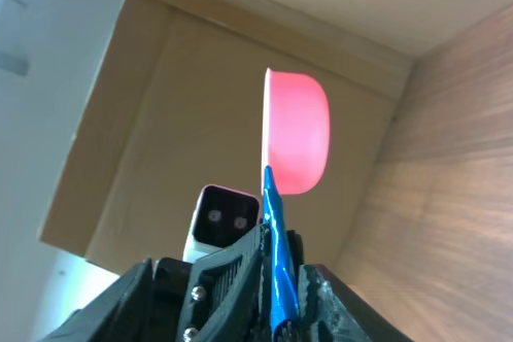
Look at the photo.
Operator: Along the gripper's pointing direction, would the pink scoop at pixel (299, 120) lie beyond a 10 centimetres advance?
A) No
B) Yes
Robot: A)
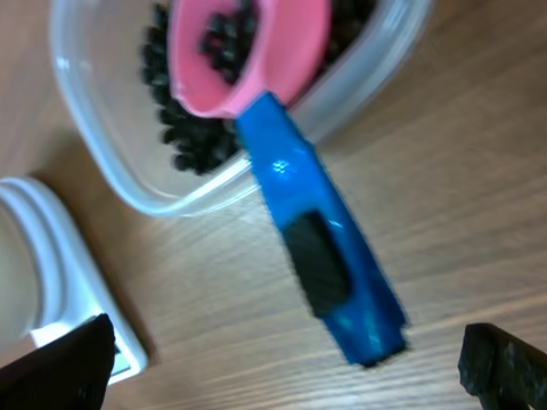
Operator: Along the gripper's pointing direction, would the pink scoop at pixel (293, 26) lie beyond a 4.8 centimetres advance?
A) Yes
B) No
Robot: A)
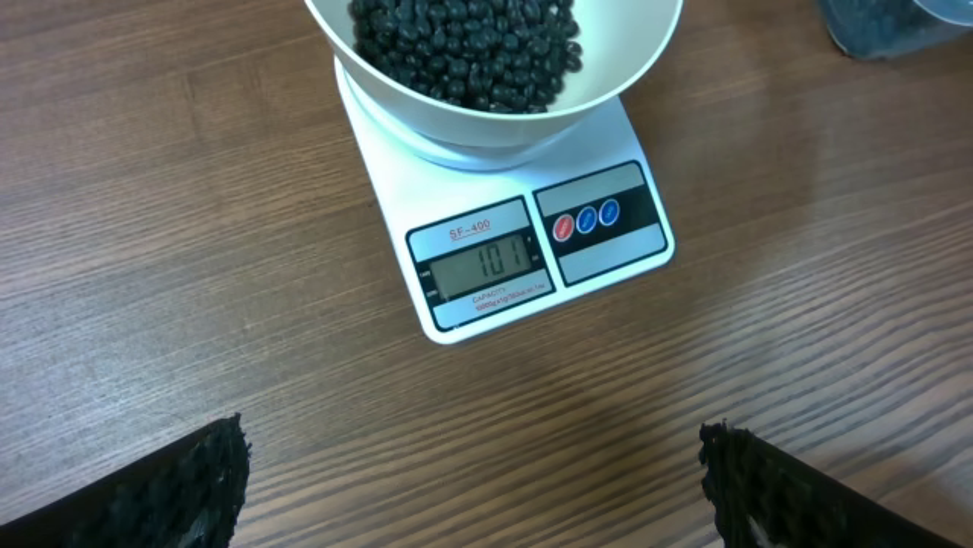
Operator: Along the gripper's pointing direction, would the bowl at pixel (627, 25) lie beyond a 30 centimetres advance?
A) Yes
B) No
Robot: B)
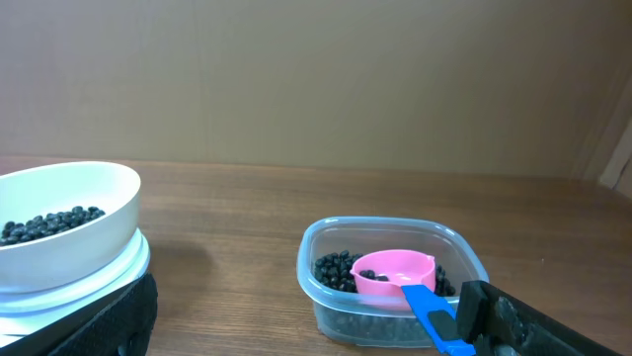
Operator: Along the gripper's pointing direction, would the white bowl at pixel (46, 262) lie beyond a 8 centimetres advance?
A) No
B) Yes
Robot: B)
